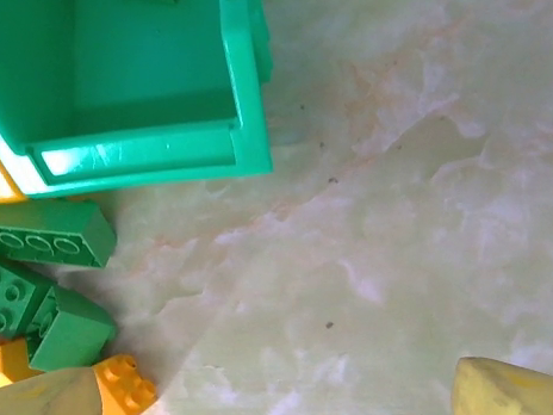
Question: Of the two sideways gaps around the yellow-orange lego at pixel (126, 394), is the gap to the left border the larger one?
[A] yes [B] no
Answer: B

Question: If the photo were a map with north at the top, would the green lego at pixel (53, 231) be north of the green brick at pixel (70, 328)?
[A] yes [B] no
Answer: A

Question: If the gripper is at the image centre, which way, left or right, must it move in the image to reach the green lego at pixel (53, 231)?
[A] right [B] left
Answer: B

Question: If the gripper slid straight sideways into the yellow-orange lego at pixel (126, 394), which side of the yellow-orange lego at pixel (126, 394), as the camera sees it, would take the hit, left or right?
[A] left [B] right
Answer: B

